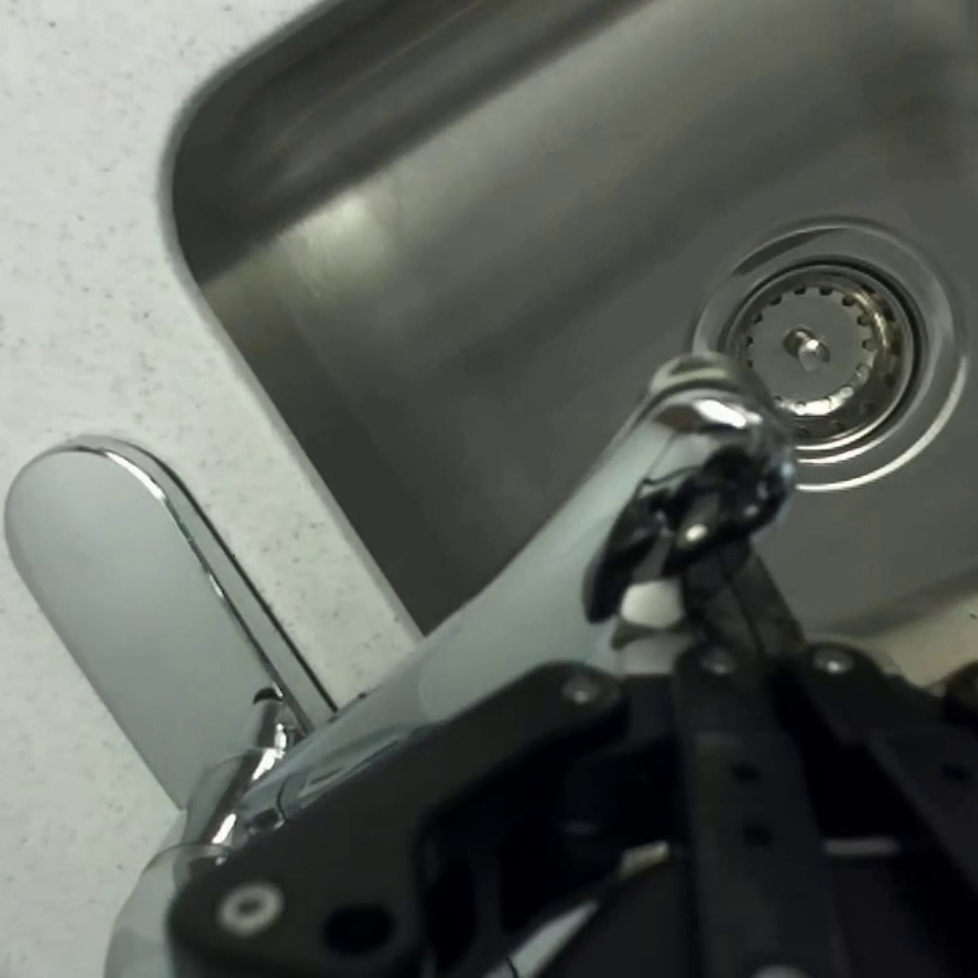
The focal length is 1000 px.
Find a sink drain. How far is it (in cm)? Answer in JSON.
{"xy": [829, 310], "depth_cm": 43.4}
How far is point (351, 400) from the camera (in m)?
0.44
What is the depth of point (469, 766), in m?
0.10
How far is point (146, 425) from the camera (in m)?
0.30
